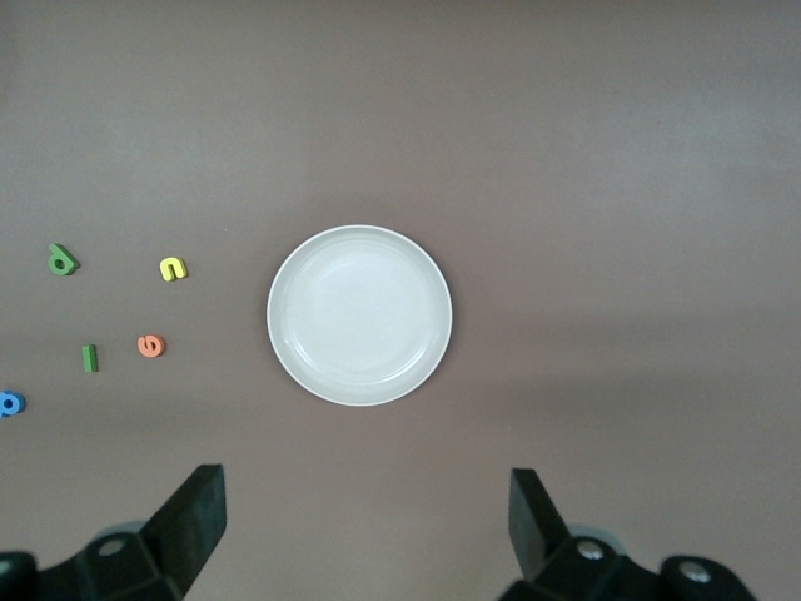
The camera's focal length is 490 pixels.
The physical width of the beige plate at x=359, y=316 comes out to 20.0 cm.
